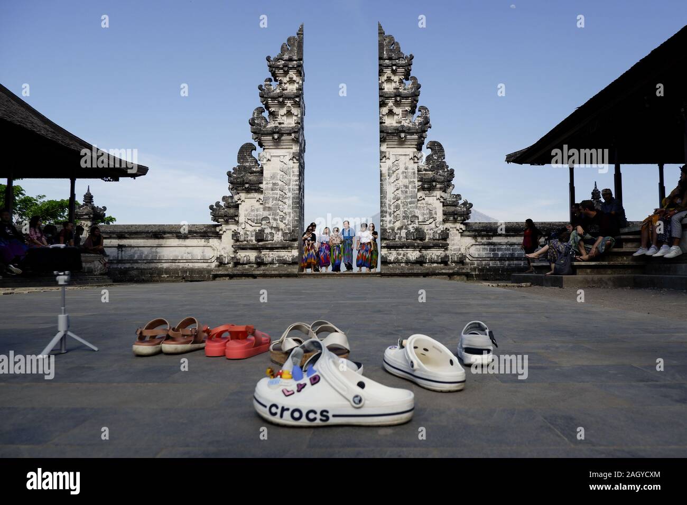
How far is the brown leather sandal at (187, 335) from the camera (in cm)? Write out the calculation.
Edge pixels: (161, 343), (205, 343)
True size ≈ 29.4 cm
Size in pixels = 205 - 161 = 44 px
Focal length ≈ 440 px
Distance from the camera = focal length × true size / size in pixels = 440 × 29.4 / 44 = 294.0 cm
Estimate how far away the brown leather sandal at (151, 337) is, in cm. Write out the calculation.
Edge pixels: (151, 320), (151, 356)
True size ≈ 23.6 cm
Size in pixels = 356 - 320 = 36 px
Distance from the camera = focal length × true size / size in pixels = 440 × 23.6 / 36 = 288.4 cm
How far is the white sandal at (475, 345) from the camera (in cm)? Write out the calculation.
Edge pixels: (477, 320), (477, 364)
True size ≈ 25.5 cm
Size in pixels = 364 - 320 = 44 px
Distance from the camera = focal length × true size / size in pixels = 440 × 25.5 / 44 = 255.0 cm
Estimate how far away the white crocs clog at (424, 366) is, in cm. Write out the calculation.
Edge pixels: (386, 348), (465, 382)
True size ≈ 42.0 cm
Size in pixels = √((465 - 386)² + (382 - 348)²) = 86 px
Distance from the camera = focal length × true size / size in pixels = 440 × 42.0 / 86 = 214.9 cm
